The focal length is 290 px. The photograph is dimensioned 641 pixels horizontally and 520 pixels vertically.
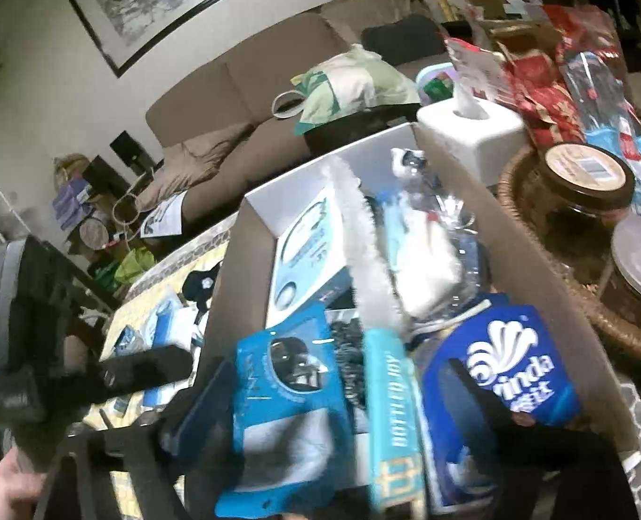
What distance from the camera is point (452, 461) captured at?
0.335 feet

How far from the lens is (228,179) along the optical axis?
3.555 ft

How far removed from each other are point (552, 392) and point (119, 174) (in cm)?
227.5

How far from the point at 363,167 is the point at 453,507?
0.377 m

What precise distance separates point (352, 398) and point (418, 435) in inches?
2.10

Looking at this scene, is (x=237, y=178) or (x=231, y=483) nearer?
(x=231, y=483)

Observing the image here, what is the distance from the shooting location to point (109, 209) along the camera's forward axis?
5.002 feet

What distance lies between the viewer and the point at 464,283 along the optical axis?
0.600 feet

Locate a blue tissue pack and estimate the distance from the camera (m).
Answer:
(512, 370), 0.114 m

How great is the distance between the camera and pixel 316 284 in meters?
0.269

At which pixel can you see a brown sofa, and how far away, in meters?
[248, 83], 1.330 meters

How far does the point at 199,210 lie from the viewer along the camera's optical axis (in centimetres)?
111.9

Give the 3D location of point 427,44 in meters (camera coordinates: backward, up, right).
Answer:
(-1.044, 1.051, 0.492)

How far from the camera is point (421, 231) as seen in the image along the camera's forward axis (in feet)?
0.715

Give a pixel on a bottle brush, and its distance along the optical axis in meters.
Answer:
[392,417], 0.130 meters

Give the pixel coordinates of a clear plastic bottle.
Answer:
(589, 90)

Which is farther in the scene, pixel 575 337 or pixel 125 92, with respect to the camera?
pixel 125 92

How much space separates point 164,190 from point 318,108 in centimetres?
76.8

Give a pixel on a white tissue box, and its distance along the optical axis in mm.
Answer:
(474, 130), 296 mm

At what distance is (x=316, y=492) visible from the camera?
0.399 feet

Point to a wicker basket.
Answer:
(625, 337)

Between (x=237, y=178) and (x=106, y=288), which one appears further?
(x=106, y=288)

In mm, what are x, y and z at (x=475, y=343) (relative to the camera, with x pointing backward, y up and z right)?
(-132, -43, 81)
